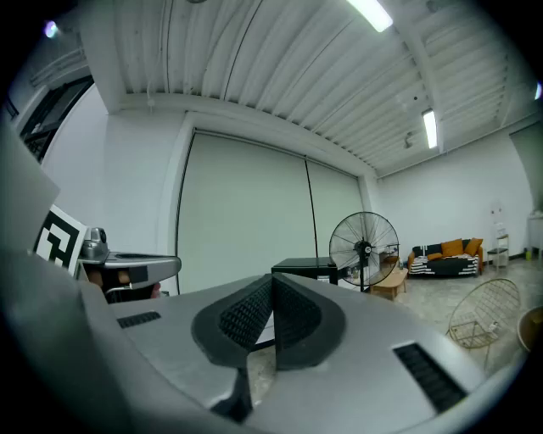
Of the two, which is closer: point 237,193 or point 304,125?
point 237,193

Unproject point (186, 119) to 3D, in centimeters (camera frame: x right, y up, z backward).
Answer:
(-103.6, 110.8, -115.9)

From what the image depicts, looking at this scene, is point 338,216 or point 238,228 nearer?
point 238,228

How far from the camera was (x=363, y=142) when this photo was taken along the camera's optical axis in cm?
207.9

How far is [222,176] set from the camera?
143.5 cm

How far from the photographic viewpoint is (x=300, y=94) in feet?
4.29

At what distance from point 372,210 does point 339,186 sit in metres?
1.04

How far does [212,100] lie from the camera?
1257 millimetres

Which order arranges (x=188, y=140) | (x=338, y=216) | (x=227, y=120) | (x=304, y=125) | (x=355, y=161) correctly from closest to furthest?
(x=188, y=140) → (x=227, y=120) → (x=304, y=125) → (x=338, y=216) → (x=355, y=161)

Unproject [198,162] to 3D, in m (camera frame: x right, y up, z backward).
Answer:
(-0.881, 0.584, -1.333)

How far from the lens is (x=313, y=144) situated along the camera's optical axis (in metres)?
1.94

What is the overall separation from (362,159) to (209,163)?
10.684 ft

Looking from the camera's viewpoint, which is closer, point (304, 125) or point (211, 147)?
point (211, 147)

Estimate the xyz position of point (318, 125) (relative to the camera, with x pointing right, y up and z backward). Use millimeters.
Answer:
(732, 1390, -1787)

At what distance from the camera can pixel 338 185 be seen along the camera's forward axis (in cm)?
243.0

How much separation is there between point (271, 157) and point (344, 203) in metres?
1.68

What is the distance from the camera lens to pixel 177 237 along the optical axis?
109.9cm

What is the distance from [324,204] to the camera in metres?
2.10

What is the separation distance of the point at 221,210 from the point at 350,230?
142.0 centimetres

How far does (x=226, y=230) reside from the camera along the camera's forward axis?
1333 mm

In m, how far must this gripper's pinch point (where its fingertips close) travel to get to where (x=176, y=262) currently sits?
0.12

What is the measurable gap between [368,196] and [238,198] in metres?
2.93

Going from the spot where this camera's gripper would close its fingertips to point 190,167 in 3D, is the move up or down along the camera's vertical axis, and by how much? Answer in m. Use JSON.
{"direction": "up", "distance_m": 0.564}

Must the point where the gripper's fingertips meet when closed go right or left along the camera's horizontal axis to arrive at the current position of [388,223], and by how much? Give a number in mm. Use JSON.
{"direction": "right", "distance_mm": 1244}

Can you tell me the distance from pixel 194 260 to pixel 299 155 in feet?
6.98

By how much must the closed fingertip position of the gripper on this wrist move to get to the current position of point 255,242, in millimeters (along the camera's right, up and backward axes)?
(-193, -303, -1341)

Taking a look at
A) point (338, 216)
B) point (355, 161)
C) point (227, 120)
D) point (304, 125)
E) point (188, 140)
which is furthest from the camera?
point (355, 161)
